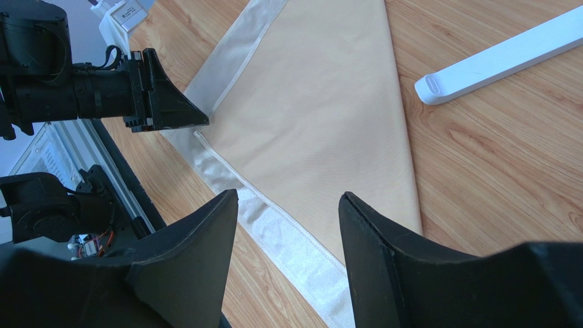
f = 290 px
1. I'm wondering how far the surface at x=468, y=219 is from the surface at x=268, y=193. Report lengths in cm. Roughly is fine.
Estimated: 23 centimetres.
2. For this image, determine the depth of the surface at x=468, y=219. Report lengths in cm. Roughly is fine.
Around 29 centimetres.
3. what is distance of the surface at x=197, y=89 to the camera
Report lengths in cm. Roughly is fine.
Around 47 centimetres.
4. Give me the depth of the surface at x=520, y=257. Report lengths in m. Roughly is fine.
0.04 metres, roughly.
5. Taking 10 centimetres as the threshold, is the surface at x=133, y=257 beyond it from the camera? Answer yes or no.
no
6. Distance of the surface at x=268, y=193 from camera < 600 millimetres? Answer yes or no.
yes
